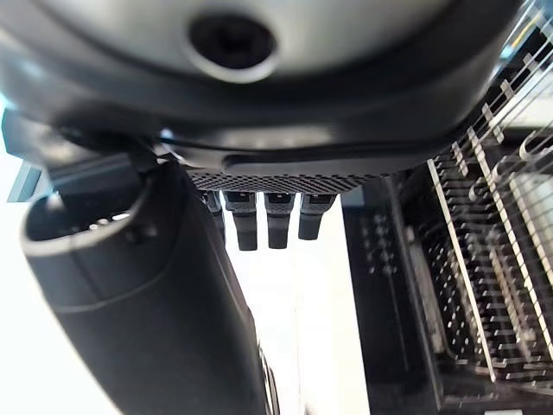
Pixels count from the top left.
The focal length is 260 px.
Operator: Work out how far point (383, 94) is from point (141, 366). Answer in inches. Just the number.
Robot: 3.2
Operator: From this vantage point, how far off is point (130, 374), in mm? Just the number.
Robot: 63
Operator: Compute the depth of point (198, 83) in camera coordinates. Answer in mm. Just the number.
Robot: 50
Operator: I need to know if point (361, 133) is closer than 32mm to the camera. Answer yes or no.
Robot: No
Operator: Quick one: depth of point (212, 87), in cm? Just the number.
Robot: 5.0
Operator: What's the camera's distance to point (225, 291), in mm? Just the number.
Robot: 70
